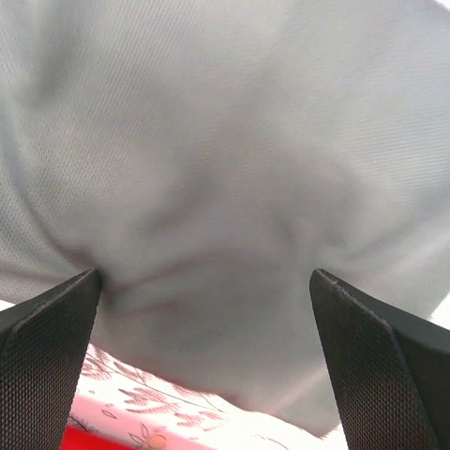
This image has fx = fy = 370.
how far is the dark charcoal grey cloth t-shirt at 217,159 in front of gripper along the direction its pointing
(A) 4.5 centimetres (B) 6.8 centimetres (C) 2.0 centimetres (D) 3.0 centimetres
A
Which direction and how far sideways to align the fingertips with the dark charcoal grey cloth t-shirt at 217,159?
Right 0.5 centimetres
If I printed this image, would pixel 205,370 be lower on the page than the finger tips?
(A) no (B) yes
B
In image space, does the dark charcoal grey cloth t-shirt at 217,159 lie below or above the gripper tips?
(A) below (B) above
B
